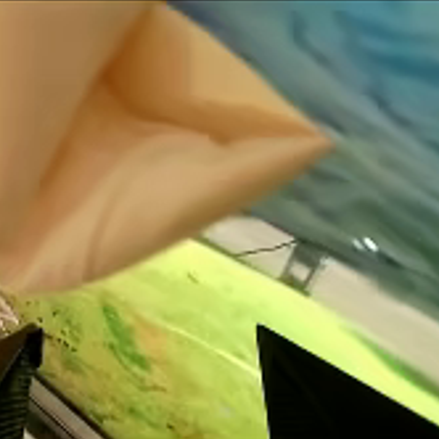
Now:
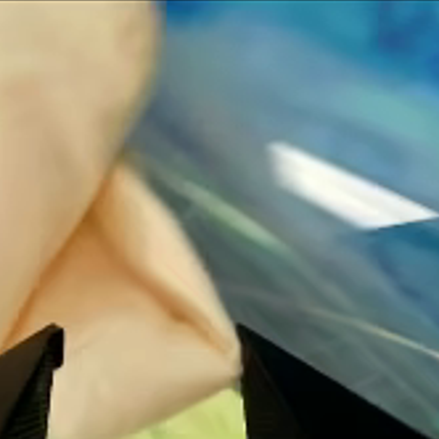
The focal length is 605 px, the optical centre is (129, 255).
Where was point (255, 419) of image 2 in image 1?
on the gripper
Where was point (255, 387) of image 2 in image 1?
on the gripper
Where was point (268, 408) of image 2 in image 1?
on the gripper
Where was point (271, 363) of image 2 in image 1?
on the gripper
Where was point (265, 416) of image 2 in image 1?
on the gripper
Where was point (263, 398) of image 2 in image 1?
on the gripper
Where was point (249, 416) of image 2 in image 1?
on the gripper
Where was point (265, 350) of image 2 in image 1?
on the gripper
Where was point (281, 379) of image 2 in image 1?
on the gripper
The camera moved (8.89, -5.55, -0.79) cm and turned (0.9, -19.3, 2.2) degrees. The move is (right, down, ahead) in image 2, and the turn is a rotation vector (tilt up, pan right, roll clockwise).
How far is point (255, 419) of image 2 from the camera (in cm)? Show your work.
Match in image 1: it moves with the camera, so can't triangulate
Estimated depth ≈ 14.5 cm
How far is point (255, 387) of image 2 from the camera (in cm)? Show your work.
Match in image 1: it moves with the camera, so can't triangulate
Estimated depth ≈ 14.3 cm
